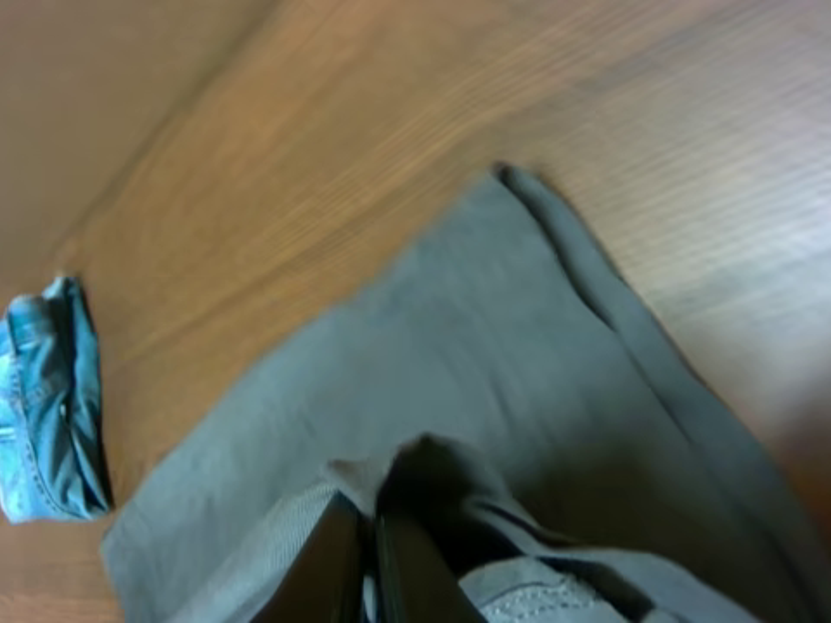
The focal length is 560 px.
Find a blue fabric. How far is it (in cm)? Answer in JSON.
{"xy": [33, 352], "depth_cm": 52.6}
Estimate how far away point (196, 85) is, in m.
0.425
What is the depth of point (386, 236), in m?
0.306
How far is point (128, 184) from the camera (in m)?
0.505
